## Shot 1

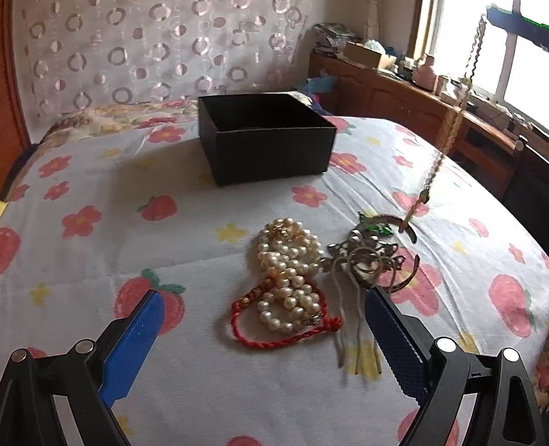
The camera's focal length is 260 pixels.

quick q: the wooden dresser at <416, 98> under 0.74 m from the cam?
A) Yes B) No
B

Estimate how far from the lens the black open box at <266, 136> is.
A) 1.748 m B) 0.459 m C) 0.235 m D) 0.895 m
C

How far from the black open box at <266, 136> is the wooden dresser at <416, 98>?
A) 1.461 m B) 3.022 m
A

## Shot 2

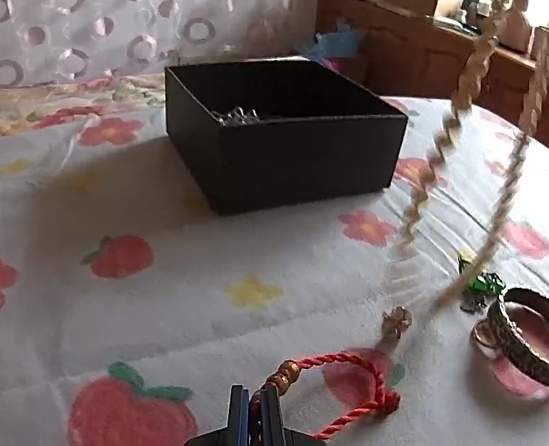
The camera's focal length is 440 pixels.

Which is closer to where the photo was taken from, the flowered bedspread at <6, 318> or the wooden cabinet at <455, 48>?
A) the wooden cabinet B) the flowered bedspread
B

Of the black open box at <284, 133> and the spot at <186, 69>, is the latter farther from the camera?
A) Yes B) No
A

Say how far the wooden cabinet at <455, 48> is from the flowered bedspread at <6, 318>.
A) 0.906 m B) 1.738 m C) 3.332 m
B

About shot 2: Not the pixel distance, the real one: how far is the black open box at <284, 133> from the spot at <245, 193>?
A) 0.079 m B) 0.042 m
B

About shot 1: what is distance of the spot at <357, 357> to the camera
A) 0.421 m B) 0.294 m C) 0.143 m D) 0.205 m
C

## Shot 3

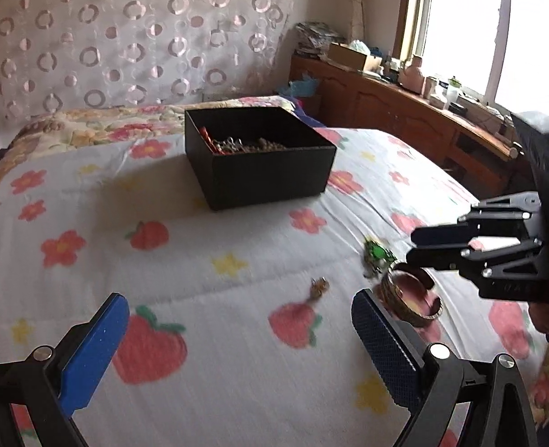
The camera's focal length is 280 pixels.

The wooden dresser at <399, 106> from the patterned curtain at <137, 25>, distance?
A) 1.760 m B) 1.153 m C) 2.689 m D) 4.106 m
A

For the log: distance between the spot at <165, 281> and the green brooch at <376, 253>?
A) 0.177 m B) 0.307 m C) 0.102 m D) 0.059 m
A

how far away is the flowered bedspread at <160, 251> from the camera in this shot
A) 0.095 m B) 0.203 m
B

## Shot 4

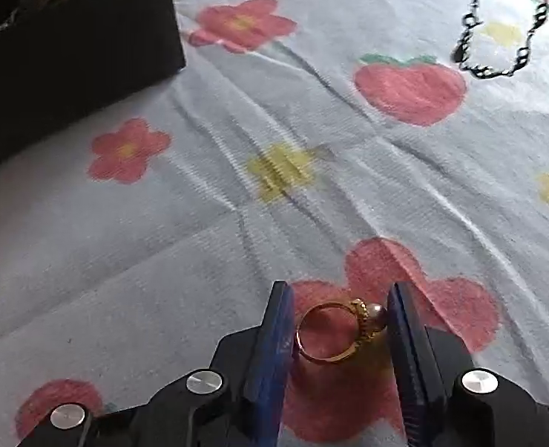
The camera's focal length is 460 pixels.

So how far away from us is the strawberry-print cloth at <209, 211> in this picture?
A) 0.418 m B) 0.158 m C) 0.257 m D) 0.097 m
B

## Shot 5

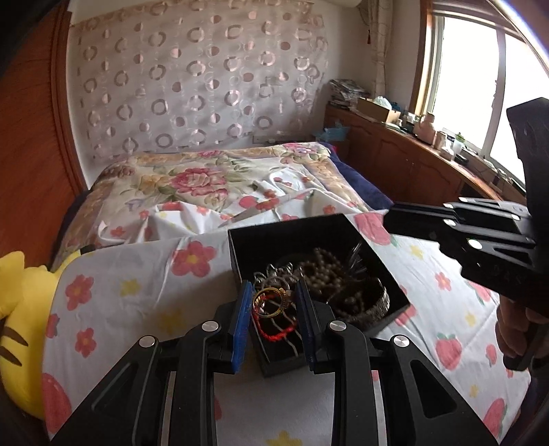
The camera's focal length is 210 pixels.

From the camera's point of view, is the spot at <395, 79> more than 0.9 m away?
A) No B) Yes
B

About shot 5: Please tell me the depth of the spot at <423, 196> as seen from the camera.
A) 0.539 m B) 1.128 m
B

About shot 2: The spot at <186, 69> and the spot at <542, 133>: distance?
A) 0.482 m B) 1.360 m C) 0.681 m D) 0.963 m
B

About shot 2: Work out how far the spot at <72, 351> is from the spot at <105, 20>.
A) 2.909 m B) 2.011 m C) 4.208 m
B

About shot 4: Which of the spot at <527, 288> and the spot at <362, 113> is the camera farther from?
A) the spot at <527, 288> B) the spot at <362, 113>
B

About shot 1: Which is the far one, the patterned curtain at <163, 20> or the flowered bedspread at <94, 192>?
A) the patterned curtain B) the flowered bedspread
A

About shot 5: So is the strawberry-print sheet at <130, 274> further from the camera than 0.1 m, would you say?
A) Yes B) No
A

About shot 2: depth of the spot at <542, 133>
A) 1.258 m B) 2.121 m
A

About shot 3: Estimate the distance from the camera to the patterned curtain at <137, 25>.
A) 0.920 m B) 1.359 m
B

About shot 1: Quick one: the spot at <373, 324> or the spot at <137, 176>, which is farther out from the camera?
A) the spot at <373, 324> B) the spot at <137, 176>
B

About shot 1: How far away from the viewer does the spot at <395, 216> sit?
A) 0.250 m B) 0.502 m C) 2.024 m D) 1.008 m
A

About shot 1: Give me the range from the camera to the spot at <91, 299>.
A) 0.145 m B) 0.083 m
A

